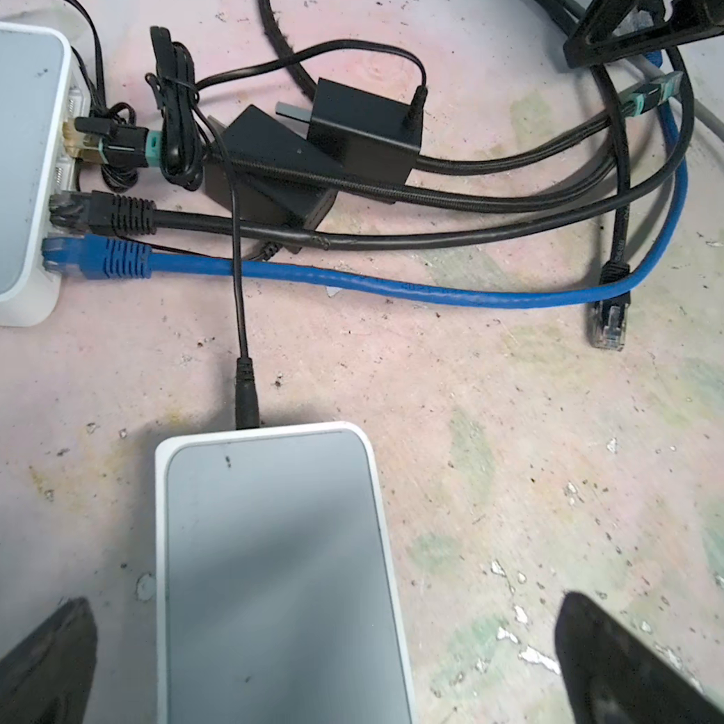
- Of the two sideways gaps around the loose black plug, is the gap to the left border the smaller one?
- No
- Horizontally in the camera view, the space between the white switch and the loose black plug lies on which side of the loose black plug, right or left?
- Left
- If both were identical tools, which would look larger to this wrist camera, the white switch or the loose black plug?
- The white switch
